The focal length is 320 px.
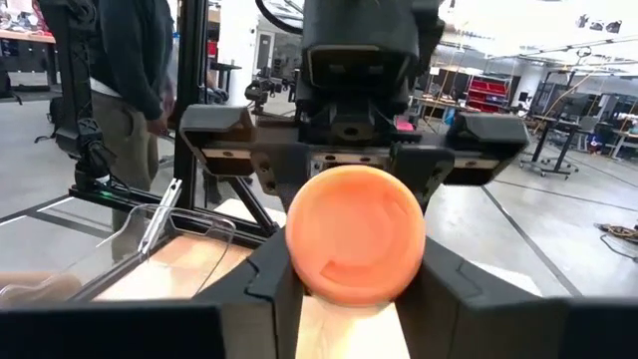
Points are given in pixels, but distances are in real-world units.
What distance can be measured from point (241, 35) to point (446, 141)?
17.340 feet

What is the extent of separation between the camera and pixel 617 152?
17.676 ft

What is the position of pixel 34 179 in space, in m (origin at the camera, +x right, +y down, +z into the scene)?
(-2.187, 0.024, 2.483)

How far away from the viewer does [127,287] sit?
0.500 m

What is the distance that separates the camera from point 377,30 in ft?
0.431

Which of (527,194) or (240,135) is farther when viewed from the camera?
(527,194)

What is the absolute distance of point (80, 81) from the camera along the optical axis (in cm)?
64.2

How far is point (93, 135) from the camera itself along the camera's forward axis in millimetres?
688

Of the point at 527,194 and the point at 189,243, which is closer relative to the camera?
the point at 189,243

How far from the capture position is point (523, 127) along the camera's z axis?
159mm

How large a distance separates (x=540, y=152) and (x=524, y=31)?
2116mm

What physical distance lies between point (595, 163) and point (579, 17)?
2571 mm

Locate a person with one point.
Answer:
(131, 90)

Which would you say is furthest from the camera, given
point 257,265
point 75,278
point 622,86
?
point 622,86

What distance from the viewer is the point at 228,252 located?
63.1 centimetres

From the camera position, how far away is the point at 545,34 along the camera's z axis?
4668mm

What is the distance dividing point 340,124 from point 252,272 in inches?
4.48

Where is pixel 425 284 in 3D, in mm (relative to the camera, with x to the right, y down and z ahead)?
(25, 24, 73)
